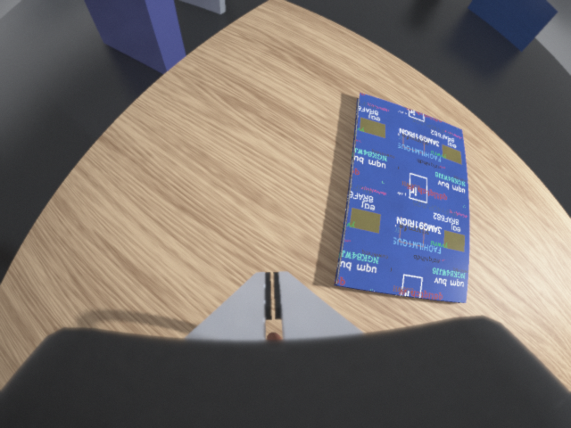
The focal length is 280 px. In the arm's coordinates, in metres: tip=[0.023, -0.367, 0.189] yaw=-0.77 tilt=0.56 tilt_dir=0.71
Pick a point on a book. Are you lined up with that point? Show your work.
Book: pixel (406, 206)
Spot straight below the gripper: (264, 285)
Error right in the image: about 0.148 m
Error up in the image: about 0.071 m
Image right, in the arm's axes = (cos(yaw), sin(yaw)) = (cos(-0.77), sin(-0.77)) = (0.718, -0.696)
Image up, in the arm's axes = (-sin(yaw), cos(yaw)) = (0.696, 0.718)
Move = error right * image right + error up * image up = 0.148 * (0.718, -0.696) + 0.071 * (0.696, 0.718) = (0.156, -0.052) m
New position = tip + move = (0.023, -0.367) + (0.156, -0.052) = (0.179, -0.419) m
Distance to move = sqrt(0.156^2 + (-0.052)^2) = 0.164 m
Lined up (within 0.02 m)? 0.164 >= 0.02, so no
